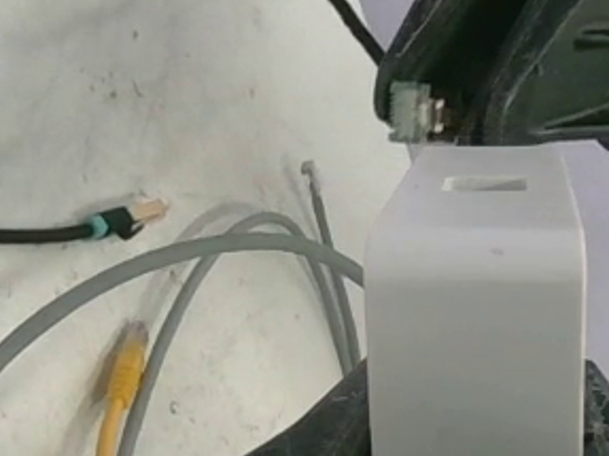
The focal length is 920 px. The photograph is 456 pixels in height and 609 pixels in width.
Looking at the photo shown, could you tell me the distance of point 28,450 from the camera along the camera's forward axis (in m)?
0.38

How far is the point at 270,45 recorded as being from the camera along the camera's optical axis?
2.023 ft

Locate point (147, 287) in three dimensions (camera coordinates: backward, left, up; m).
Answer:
(-0.462, 0.071, -0.029)

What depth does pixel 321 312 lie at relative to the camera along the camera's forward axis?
61.1 cm

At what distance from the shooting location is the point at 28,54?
424 millimetres

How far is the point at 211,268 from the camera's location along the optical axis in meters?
0.51

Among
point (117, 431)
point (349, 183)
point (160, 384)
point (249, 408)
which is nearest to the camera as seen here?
point (117, 431)

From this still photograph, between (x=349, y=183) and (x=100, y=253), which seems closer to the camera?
(x=100, y=253)

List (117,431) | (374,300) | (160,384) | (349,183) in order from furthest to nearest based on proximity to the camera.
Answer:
1. (349,183)
2. (160,384)
3. (117,431)
4. (374,300)

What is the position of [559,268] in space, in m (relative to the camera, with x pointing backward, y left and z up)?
(-0.088, -0.025, -0.004)

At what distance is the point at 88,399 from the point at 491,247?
13.70 inches

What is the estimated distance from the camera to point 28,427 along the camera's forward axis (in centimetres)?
38.2

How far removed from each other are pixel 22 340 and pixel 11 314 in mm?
11

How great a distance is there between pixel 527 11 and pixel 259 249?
375 mm

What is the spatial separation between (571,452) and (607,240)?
2.534 ft

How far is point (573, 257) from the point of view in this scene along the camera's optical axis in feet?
0.29

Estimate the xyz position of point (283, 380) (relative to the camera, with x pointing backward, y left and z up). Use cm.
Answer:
(-55.3, 1.0, -9.0)

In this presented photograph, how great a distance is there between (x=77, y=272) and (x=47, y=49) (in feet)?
0.32

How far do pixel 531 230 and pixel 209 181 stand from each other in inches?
17.26

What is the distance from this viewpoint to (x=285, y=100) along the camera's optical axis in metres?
0.62

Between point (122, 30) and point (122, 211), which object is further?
point (122, 30)

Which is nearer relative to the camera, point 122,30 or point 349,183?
point 122,30

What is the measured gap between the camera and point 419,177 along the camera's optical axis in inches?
4.64
